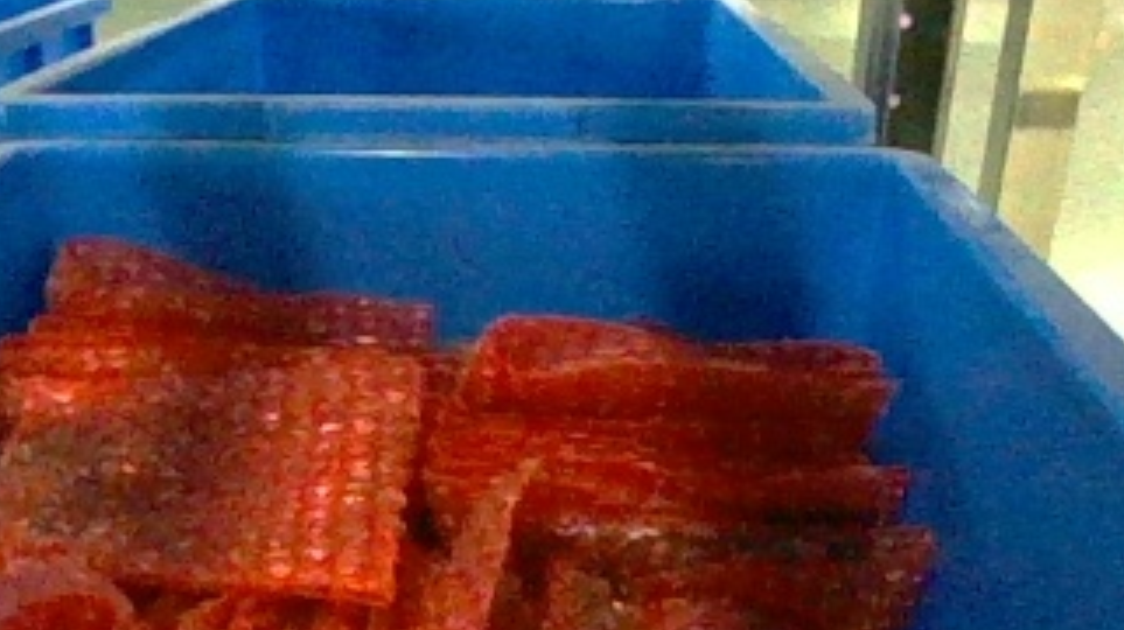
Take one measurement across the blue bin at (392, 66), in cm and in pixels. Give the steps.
True size ≈ 35.3 cm
Opposite edges: (50, 66), (828, 66)
Size in the image = 828 - 50 = 778 px
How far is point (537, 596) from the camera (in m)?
0.40
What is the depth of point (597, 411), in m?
0.44
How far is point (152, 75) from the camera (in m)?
0.72
